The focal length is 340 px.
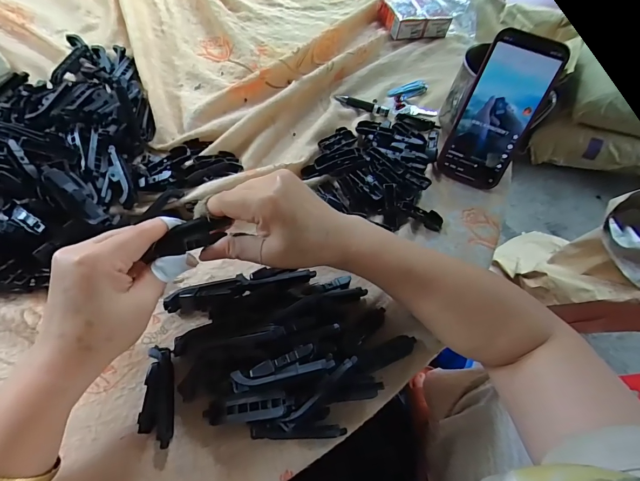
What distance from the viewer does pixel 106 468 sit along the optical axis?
0.835 ft

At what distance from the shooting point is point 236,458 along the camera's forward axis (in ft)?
0.857

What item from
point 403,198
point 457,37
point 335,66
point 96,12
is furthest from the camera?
point 457,37

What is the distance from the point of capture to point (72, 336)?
8.16 inches

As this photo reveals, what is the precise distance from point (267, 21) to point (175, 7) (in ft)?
0.508

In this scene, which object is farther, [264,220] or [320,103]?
[320,103]

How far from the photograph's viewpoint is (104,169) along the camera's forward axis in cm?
36.7

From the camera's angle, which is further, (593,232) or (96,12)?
(593,232)

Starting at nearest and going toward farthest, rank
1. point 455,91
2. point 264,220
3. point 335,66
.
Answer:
point 264,220 → point 455,91 → point 335,66

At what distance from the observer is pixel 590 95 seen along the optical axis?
4.954 ft

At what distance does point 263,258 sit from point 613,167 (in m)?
1.883

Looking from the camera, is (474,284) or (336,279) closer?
(474,284)

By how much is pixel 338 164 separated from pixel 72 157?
0.940 ft

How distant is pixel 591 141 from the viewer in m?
1.617

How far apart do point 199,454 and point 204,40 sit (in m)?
0.561

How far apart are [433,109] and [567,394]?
0.389m

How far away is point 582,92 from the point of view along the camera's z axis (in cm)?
154.4

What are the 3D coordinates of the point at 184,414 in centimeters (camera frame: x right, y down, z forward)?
(-10.7, 13.8, 27.2)

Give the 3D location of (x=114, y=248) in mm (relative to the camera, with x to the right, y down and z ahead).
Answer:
(-132, 5, 220)

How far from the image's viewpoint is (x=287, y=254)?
0.831 ft

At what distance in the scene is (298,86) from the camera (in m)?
0.453

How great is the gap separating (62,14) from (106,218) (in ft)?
1.482

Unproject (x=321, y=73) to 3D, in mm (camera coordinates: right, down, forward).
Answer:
(3, -231, 476)
